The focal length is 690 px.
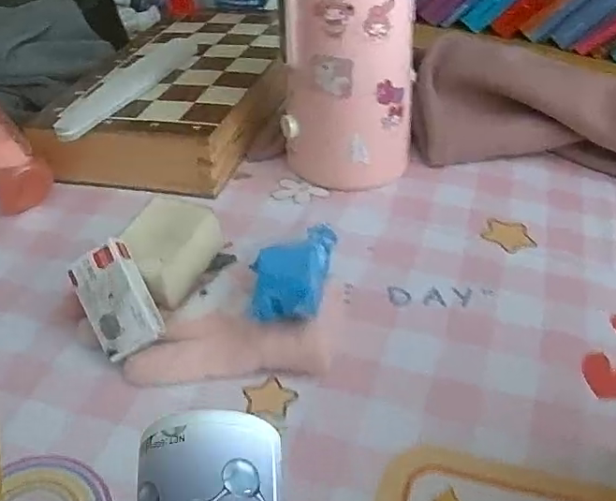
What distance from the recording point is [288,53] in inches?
16.70

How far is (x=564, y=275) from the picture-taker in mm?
396

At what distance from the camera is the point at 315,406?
0.314 metres

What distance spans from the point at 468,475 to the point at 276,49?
0.390 m

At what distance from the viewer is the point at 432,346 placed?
34.6 centimetres

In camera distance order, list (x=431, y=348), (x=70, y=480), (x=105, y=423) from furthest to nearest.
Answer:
(x=431, y=348), (x=105, y=423), (x=70, y=480)

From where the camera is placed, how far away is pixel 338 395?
32.0 cm

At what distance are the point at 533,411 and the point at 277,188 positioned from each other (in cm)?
23.2

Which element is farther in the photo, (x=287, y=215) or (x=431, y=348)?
(x=287, y=215)

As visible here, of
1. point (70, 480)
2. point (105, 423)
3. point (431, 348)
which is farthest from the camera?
point (431, 348)

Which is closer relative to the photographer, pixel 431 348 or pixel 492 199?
pixel 431 348

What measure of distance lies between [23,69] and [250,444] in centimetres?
48.5

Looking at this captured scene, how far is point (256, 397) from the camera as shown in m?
0.318

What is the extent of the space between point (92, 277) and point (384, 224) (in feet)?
0.610

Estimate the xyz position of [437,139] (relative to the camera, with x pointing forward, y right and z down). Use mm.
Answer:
(483, 91, -79)

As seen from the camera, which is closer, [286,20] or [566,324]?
[566,324]

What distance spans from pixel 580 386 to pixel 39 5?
0.548 m

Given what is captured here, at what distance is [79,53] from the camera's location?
0.561 metres

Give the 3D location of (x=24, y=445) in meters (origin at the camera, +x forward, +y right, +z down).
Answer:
(0.292, -0.129, 0.087)

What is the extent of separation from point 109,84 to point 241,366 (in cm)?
25.8

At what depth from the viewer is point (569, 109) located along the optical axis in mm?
484

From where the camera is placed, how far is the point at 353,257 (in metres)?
0.406

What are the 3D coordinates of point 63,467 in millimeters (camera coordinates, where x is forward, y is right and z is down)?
(282, -106, 94)
